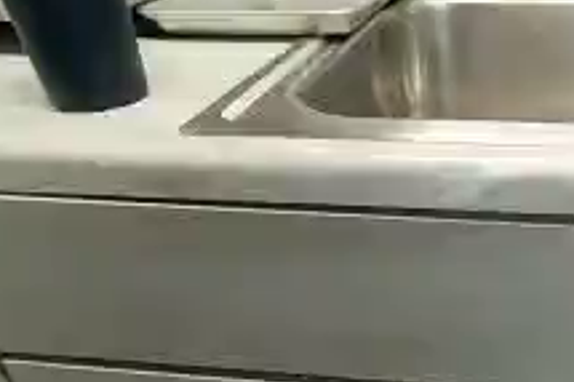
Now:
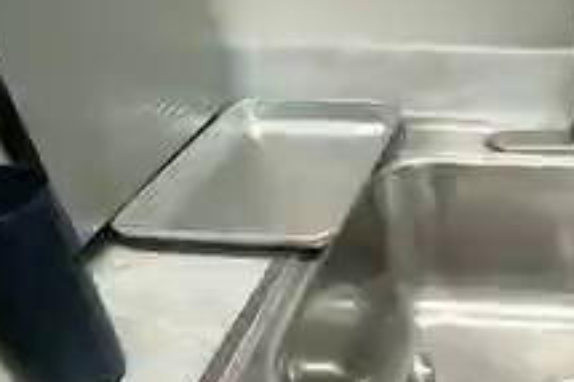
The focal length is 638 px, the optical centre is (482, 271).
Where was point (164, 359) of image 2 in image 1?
[187, 87]
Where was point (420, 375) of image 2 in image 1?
hidden
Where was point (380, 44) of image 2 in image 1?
out of view
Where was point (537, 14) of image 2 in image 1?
out of view
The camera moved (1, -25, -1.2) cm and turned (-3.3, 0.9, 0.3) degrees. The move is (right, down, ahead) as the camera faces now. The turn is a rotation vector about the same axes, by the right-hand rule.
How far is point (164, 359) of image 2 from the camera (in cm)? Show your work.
Same point in image 1: (187, 87)
Lens distortion: small
Without the rotation = (187, 87) rotated by (3.3, -0.9, -0.3) degrees = (168, 47)
Disparity in y = 47 - 359 = -312 px
Pixels from centre = 47 - 271 = -224 px
Depth = (focal length × move down - pixels from centre × move ahead) / disparity = (638 × (-25) - (-224) × (-1.2)) / (-312) = (-15950 - 268.8) / (-312) = -16218.8 / (-312) = 52.0 cm
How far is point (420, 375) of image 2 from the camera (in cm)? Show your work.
Same point in image 1: hidden, so can't triangulate
Estimated depth ≈ 77.1 cm
